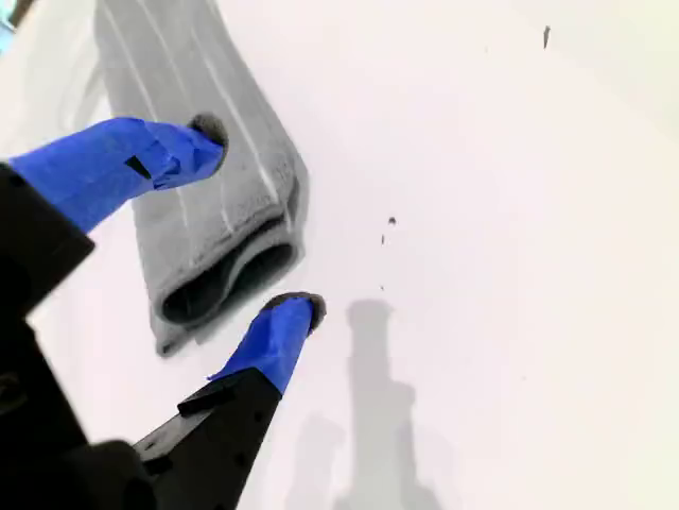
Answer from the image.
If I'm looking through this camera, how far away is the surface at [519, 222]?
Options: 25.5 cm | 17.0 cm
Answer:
17.0 cm
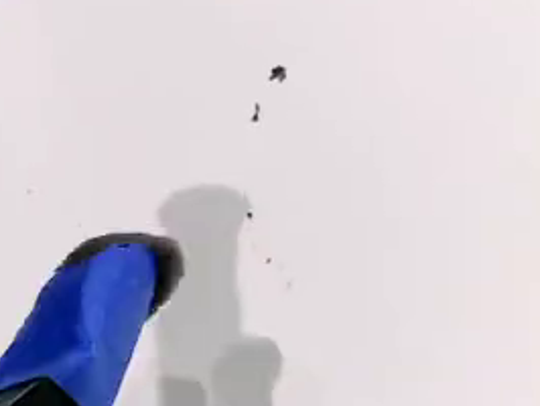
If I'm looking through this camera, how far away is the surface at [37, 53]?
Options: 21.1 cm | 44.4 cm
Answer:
21.1 cm
